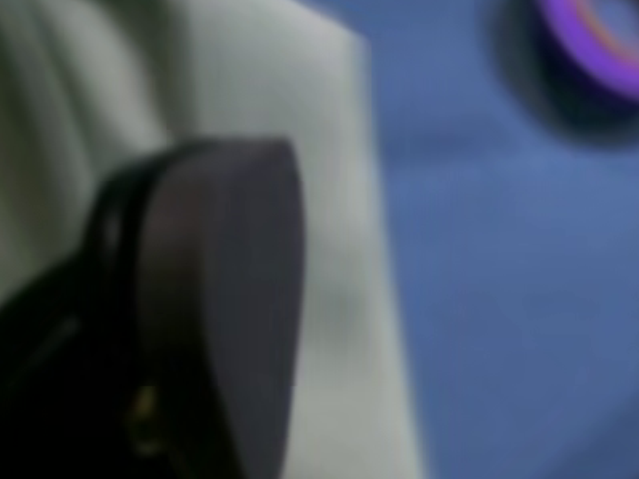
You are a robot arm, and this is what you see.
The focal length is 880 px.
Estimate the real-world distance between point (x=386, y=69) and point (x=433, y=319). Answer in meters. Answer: 0.058 m
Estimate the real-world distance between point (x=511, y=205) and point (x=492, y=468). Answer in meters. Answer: 0.060 m
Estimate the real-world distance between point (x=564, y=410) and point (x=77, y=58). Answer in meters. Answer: 0.129 m
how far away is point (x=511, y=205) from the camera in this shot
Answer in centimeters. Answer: 19.8 cm
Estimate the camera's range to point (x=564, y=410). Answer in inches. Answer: 7.7 in
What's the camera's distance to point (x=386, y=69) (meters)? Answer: 0.201 m
